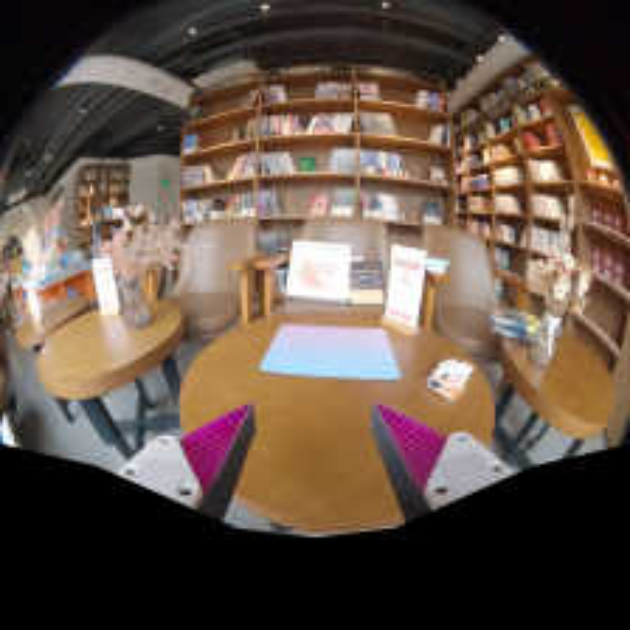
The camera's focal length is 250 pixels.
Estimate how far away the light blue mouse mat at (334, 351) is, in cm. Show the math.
Actual size ≈ 26.8 cm
Opposite edges: (269, 348), (395, 355)
Size in the image = √((395 - 269)² + (355 - 348)²) = 126 px
Distance from the camera = focal length × actual size / size in the image = 250 × 26.8 / 126 = 53.2 cm
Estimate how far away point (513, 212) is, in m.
1.863
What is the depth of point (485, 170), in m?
2.300
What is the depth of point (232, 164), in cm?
203.7
